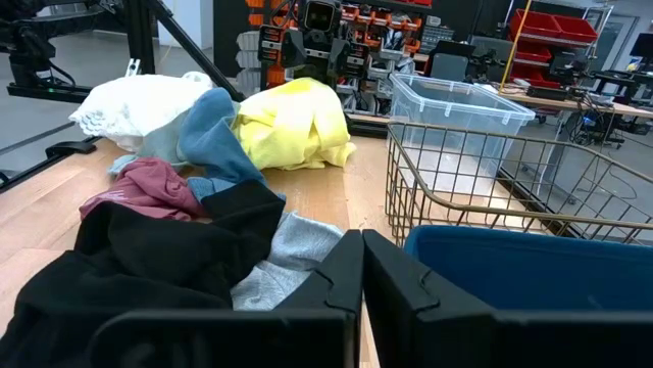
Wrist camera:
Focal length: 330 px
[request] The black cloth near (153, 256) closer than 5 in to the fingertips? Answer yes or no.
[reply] no
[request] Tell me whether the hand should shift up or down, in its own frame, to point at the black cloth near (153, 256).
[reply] down
